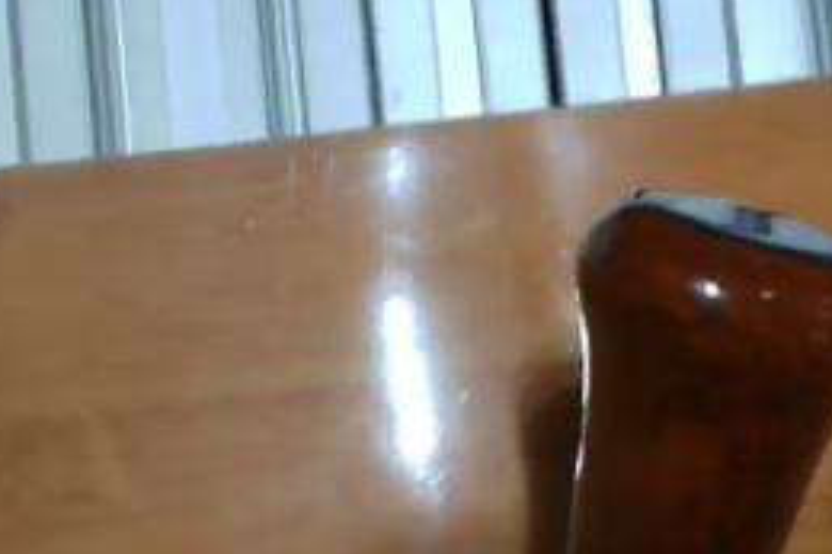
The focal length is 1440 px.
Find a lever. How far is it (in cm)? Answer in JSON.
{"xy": [731, 312], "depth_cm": 17.3}
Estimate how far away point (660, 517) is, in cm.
19.0
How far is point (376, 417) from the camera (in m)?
0.359
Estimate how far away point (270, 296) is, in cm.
36.3
